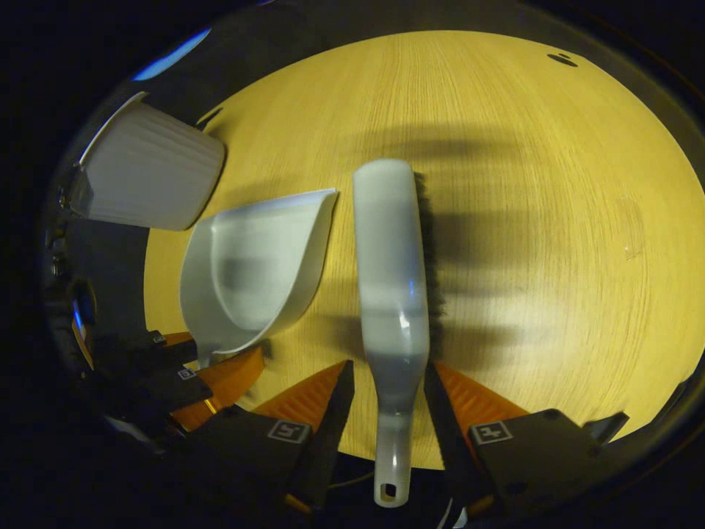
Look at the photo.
Taking depth into account, the spot at (518,305) and the spot at (482,279) are 0.030 m apart.
Between the spot at (233,319) and the spot at (479,228), the one closer to the camera is the spot at (479,228).
The spot at (472,236) and the spot at (479,228) are 0.008 m apart.
The distance between the lens and the spot at (402,117) is 0.157 m.
